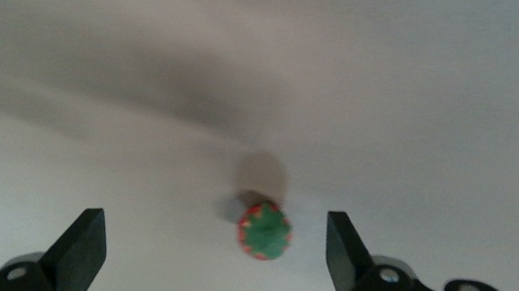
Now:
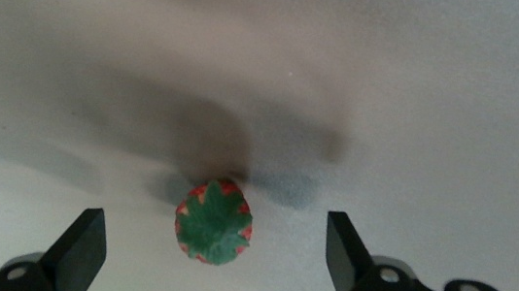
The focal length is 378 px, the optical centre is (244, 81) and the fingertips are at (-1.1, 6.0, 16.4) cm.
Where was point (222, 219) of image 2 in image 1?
[273, 229]
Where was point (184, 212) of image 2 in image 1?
[245, 226]
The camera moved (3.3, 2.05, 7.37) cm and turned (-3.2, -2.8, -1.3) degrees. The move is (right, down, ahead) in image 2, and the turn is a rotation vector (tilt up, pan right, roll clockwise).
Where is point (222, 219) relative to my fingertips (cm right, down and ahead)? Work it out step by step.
Same point in image 1: (273, 229)
Lens distortion: small
Corrected for the turn = (273, 229) rotated by (3.2, 2.8, 1.3) degrees = (288, 207)
Parallax in x = 288 - 222 = 66 px
Pixels from centre = 288 - 244 = 44 px
Depth = (focal length × move right - pixels from centre × move ahead) / parallax = (378 × 3.3 - 44 × 7.37) / 66 = (1247.4 - 324.28) / 66 = 923.12 / 66 = 14.0 cm
Right of the camera = (x - centre x) × depth / focal length = (222 - 244) × 14.0 / 378 = -0.8 cm
Down from the camera = (y - centre y) × depth / focal length = (219 - 81) × 14.0 / 378 = 5.1 cm
Offset = (right, down, depth) - fingertips = (-0.8, 5.1, 14.0) - (-1.1, 6.0, 16.4) = (0.3, -0.9, -2.4) cm
Would closing now pinch that exact spot? maybe
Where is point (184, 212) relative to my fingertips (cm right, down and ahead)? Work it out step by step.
Same point in image 1: (245, 226)
Lens distortion: small
Corrected for the turn = (245, 226) rotated by (3.2, 2.8, 1.3) degrees = (260, 203)
Parallax in x = 260 - 184 = 76 px
Pixels from centre = 260 - 244 = 16 px
Depth = (focal length × move right - pixels from centre × move ahead) / parallax = (378 × 3.3 - 16 × 7.37) / 76 = (1247.4 - 117.92) / 76 = 1129.48 / 76 = 14.9 cm
Right of the camera = (x - centre x) × depth / focal length = (184 - 244) × 14.9 / 378 = -2.4 cm
Down from the camera = (y - centre y) × depth / focal length = (212 - 81) × 14.9 / 378 = 5.2 cm
Offset = (right, down, depth) - fingertips = (-2.4, 5.2, 14.9) - (-1.1, 6.0, 16.4) = (-1.3, -0.8, -1.5) cm
Would closing now pinch that exact spot? yes
